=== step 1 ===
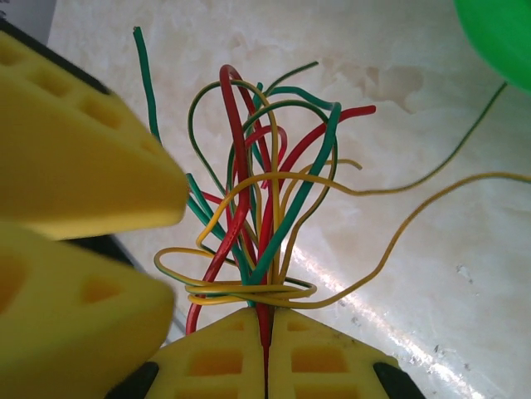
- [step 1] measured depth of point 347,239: 9.4 inches
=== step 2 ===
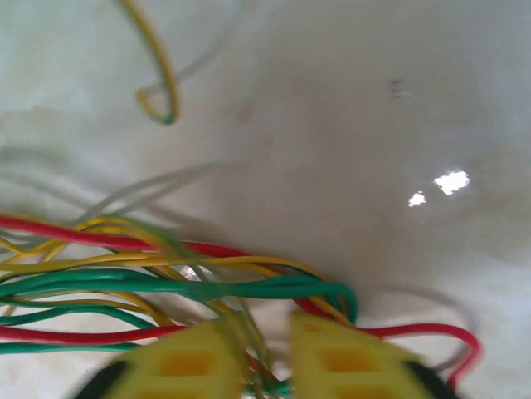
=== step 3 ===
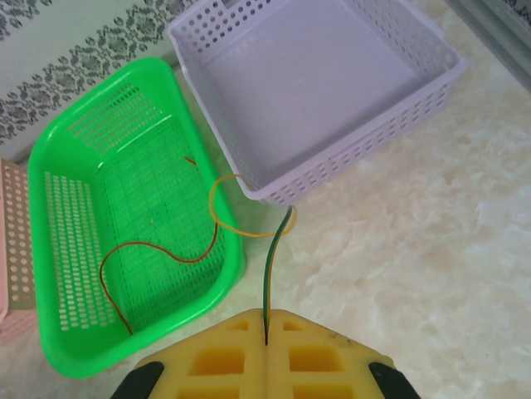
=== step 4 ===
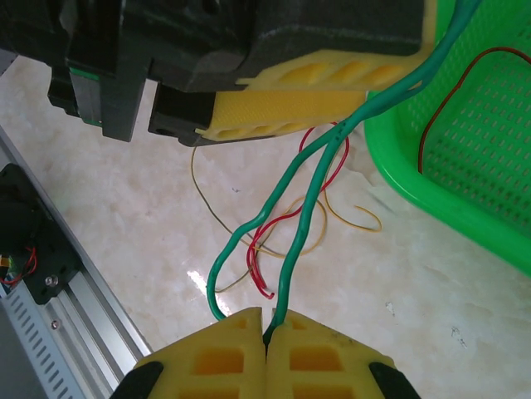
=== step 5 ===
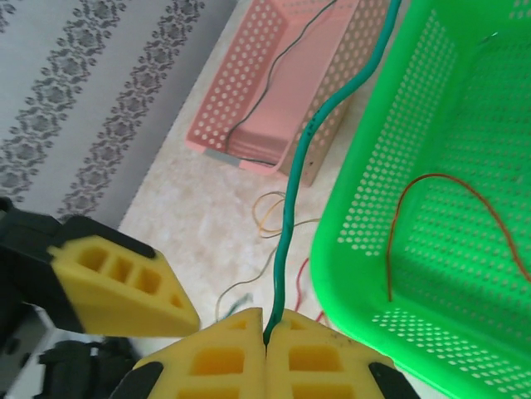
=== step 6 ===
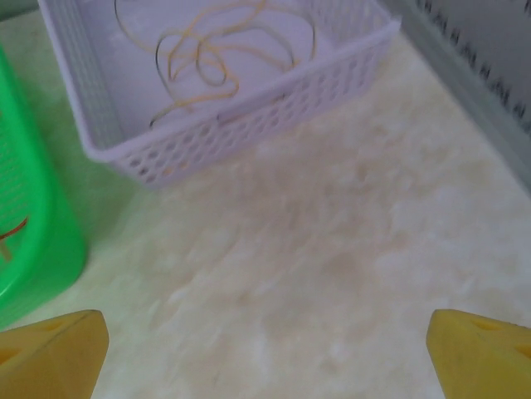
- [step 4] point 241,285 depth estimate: 12.3 inches
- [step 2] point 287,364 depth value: 4.2 inches
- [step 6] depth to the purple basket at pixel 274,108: 10.4 inches
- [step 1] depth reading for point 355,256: 9.3 inches
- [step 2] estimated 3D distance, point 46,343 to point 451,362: 5.0 inches
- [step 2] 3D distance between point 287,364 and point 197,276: 1.7 inches
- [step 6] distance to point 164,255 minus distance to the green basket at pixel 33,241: 3.6 inches
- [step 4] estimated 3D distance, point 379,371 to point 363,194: 9.7 inches
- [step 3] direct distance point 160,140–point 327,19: 12.4 inches
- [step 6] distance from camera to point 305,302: 9.8 inches
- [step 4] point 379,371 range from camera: 2.4 inches
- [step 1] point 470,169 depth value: 7.7 inches
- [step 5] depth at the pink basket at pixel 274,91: 21.0 inches
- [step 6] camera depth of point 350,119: 12.3 inches
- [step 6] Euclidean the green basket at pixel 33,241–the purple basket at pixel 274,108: 7.4 inches
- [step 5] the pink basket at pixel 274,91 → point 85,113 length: 15.3 inches
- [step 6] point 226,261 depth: 10.6 inches
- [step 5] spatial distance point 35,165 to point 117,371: 16.2 inches
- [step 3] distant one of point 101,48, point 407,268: Point 101,48
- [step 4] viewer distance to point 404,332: 10.3 inches
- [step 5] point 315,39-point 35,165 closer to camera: Point 315,39
